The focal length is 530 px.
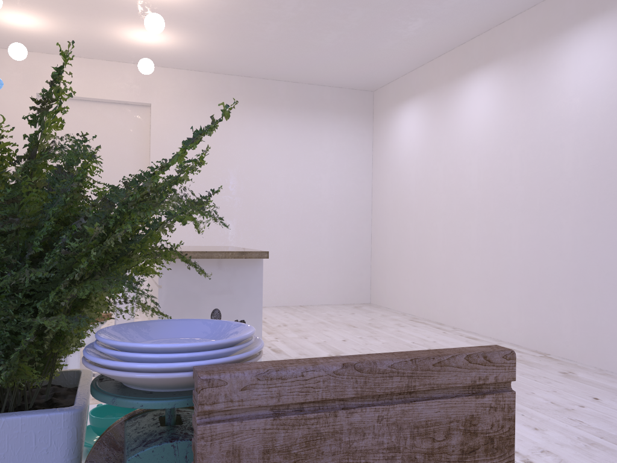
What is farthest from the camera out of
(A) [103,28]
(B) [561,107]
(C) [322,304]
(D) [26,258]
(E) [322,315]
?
(C) [322,304]

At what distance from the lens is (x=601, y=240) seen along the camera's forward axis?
3.91 meters

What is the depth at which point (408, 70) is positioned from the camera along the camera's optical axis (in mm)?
6440

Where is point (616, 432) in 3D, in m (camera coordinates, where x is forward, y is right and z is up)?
(2.64, 1.52, -0.99)

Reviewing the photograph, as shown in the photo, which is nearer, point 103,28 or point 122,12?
point 122,12

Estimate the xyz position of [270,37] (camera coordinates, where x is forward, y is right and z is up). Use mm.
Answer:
(5412, -388, 1962)

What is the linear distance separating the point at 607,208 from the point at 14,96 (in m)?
5.92

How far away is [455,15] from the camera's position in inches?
189

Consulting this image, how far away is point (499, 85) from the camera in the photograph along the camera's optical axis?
16.3ft

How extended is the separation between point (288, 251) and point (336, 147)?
60.9 inches

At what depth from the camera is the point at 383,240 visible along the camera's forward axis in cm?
706

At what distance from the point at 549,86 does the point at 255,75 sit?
11.9 ft

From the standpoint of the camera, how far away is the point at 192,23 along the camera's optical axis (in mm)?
5066

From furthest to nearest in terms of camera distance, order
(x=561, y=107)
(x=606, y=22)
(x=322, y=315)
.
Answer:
(x=322, y=315)
(x=561, y=107)
(x=606, y=22)

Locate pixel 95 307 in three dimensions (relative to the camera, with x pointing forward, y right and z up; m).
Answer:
(0.56, -0.22, -0.08)

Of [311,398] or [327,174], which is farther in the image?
[327,174]

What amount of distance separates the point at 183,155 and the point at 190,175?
6.22 meters

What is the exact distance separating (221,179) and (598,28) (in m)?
4.31

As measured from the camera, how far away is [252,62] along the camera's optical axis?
623 centimetres

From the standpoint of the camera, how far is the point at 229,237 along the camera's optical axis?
6.72 metres

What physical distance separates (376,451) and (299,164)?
6668 mm

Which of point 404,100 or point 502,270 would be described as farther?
point 404,100

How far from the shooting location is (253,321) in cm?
344
